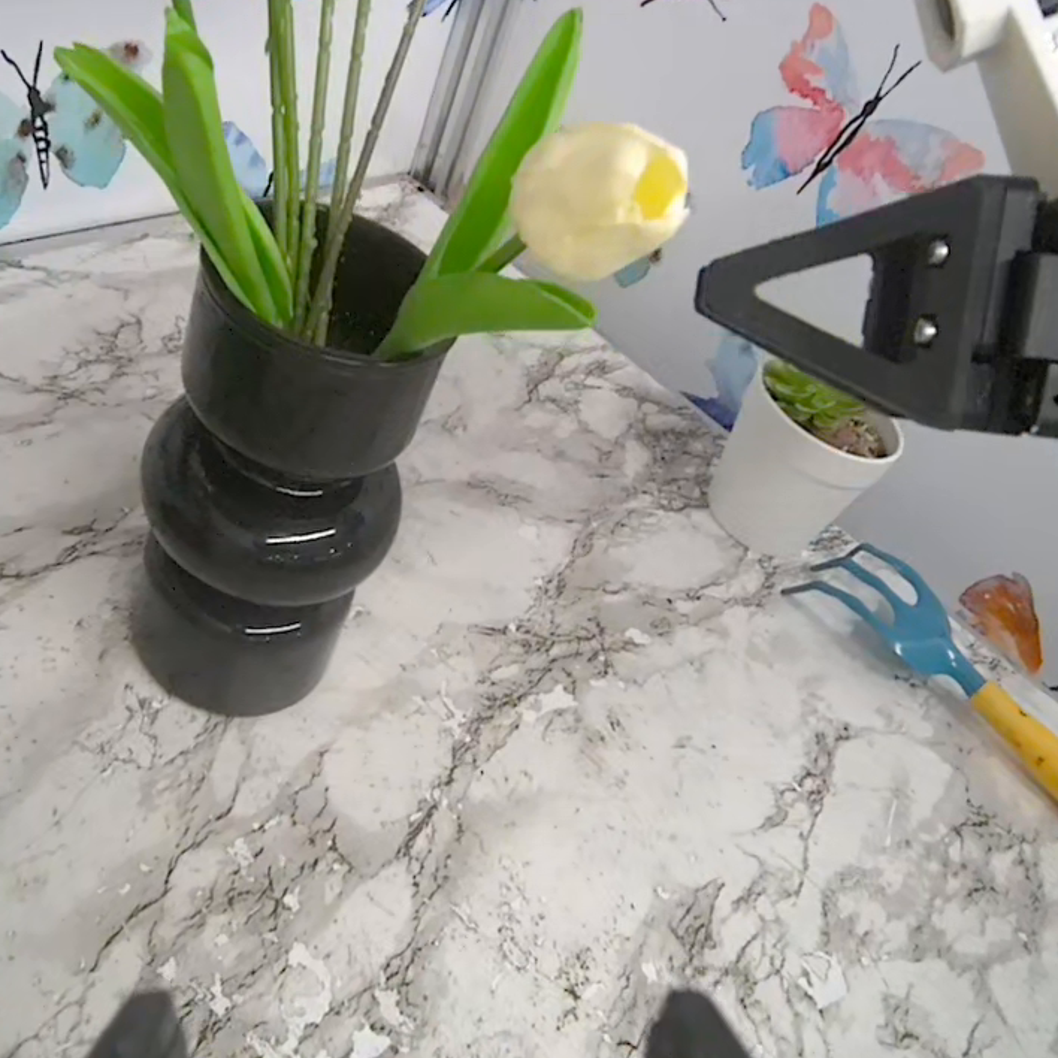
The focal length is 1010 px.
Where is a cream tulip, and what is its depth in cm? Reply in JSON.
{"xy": [596, 199], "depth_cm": 21.8}
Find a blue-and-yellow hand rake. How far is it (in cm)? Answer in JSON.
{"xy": [970, 688], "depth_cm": 56.4}
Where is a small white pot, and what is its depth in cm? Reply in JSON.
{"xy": [798, 463], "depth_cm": 57.7}
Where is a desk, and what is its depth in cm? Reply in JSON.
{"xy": [502, 867], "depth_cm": 41.4}
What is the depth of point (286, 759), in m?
0.42
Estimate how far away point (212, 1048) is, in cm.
33.2
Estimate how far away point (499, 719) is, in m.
0.47
